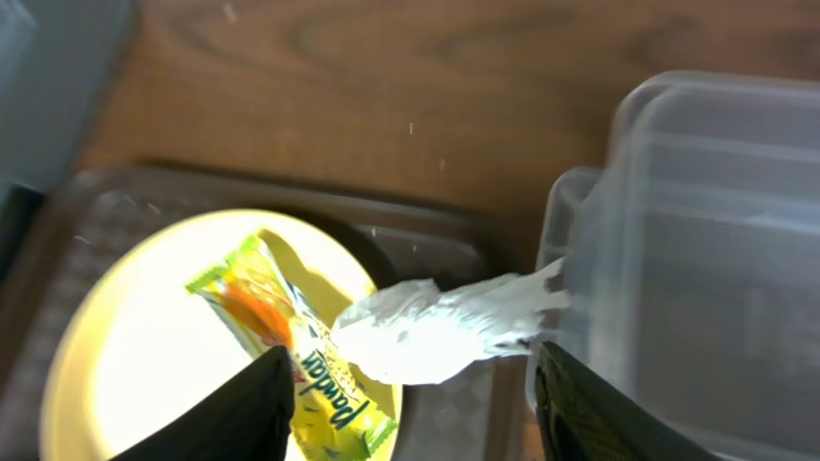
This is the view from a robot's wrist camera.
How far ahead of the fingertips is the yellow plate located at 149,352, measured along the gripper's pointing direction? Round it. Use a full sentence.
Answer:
Measured along the approach axis, the fingertips are short of the yellow plate located at 149,352 by 11 cm.
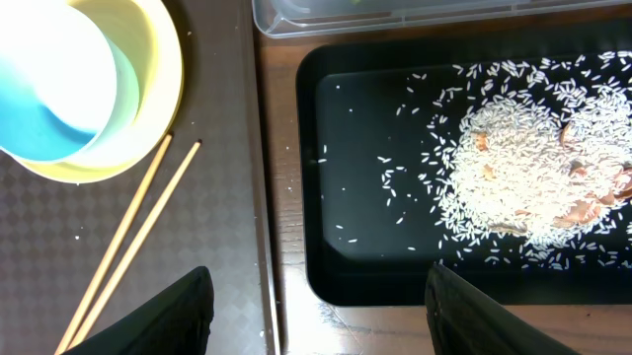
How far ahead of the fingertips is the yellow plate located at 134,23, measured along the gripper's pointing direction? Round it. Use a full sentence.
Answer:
Measured along the approach axis, the fingertips are short of the yellow plate located at 134,23 by 23 cm.
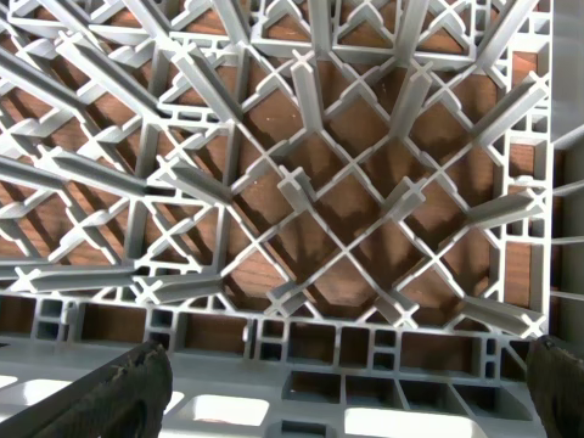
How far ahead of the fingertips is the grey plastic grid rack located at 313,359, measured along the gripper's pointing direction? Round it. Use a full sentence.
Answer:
Measured along the approach axis, the fingertips are short of the grey plastic grid rack located at 313,359 by 11 cm.
